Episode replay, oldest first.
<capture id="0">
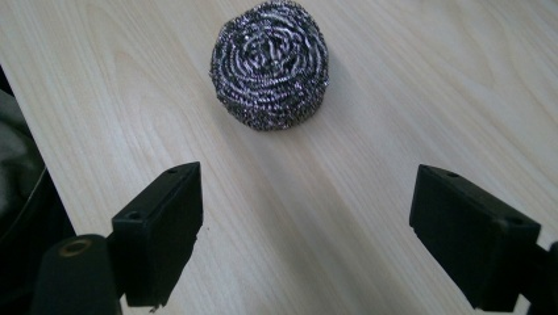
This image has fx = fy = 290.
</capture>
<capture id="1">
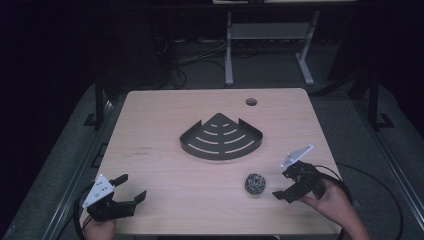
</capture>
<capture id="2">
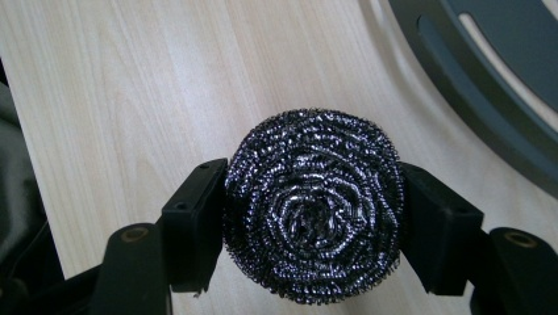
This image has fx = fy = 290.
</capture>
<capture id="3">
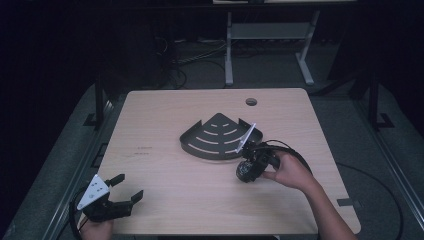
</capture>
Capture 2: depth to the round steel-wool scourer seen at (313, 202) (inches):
3
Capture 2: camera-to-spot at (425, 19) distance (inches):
5
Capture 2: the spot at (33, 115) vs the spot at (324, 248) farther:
spot at (33, 115)
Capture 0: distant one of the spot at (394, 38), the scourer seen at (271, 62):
spot at (394, 38)
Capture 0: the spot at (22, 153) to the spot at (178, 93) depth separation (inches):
4
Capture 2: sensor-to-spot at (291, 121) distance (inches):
3
